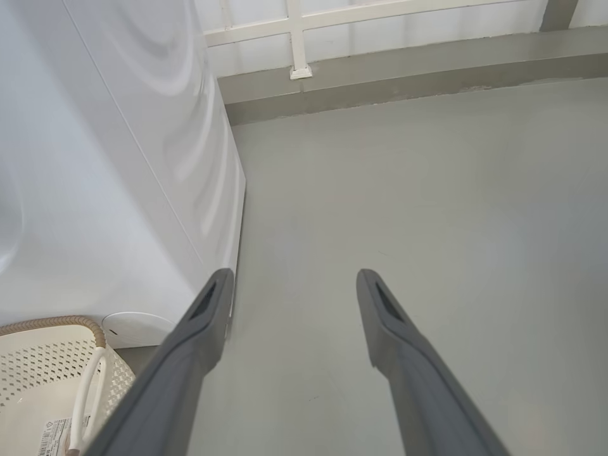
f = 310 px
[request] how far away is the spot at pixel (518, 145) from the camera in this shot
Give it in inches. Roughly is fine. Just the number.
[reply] 28
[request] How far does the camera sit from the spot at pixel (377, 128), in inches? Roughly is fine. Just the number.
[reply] 33
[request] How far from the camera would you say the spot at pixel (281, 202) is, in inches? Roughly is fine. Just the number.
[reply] 27
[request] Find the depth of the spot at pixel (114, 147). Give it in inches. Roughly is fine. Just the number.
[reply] 9
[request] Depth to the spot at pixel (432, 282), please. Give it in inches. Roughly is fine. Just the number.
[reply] 20
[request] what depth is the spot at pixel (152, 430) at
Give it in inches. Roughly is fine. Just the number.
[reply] 2
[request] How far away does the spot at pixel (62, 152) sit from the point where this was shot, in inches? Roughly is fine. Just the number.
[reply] 9
